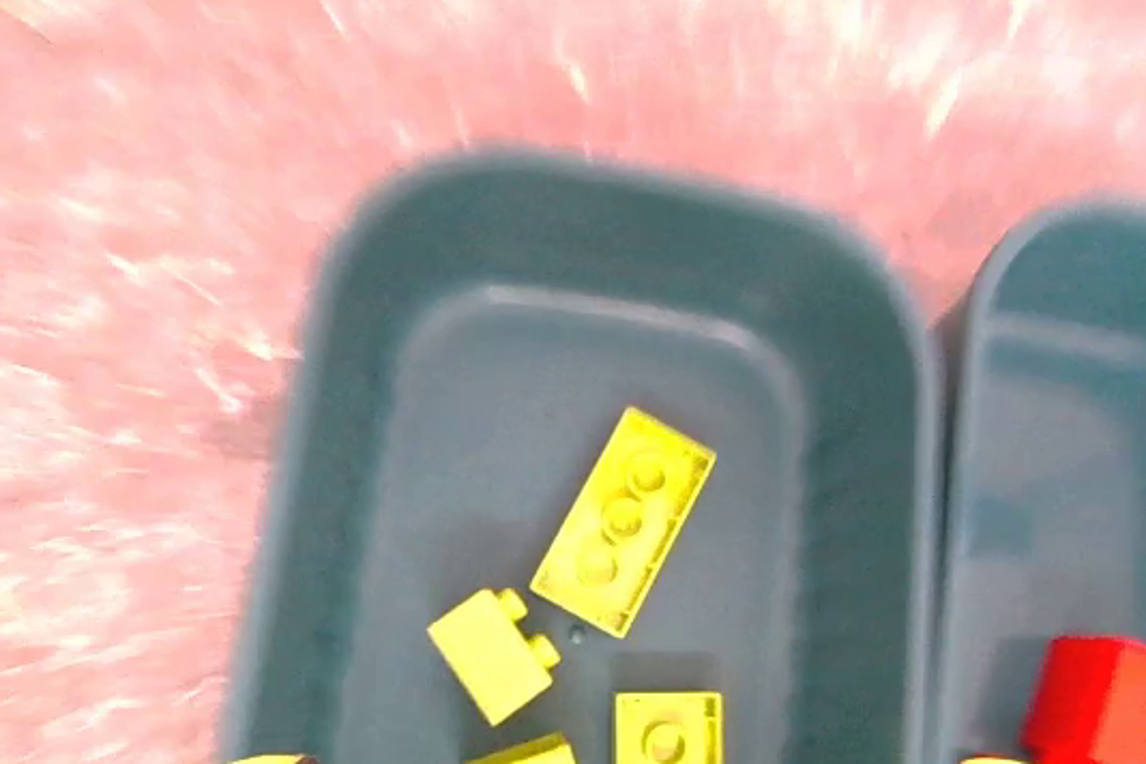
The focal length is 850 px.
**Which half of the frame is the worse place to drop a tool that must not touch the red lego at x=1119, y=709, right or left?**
right

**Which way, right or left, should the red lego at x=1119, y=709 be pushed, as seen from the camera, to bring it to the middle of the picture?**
left

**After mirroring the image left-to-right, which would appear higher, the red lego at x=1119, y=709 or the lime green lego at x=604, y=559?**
the lime green lego

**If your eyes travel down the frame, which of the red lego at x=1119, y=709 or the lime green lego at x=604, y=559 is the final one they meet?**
the red lego

